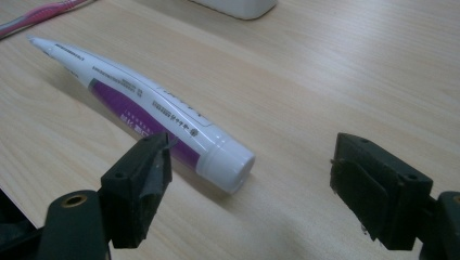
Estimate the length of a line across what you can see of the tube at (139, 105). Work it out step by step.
True span ~ 3.6 cm
Edges: (126, 125), (154, 83)
Span in the image = sqrt((154 - 126)**2 + (125 - 83)**2) = 50 px
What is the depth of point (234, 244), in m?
0.13
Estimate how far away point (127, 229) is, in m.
0.07
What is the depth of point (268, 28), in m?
0.25
